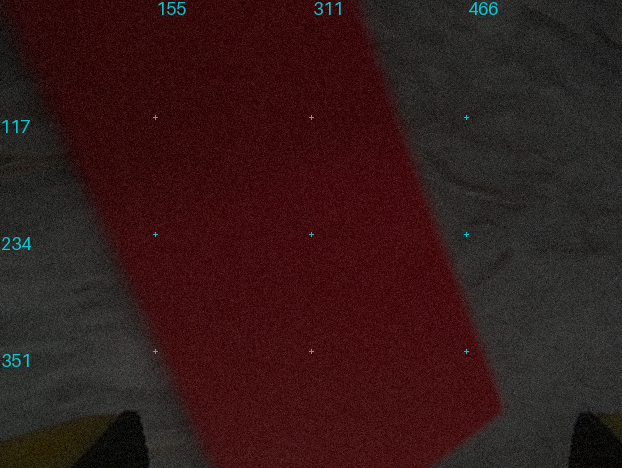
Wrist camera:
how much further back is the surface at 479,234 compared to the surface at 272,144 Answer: 4.8 centimetres.
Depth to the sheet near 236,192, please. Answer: 19.7 centimetres.
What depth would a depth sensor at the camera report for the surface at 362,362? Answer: 21.5 centimetres.
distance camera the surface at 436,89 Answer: 23.8 centimetres.
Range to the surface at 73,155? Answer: 17.8 centimetres.
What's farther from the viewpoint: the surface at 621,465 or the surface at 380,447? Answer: The surface at 380,447.
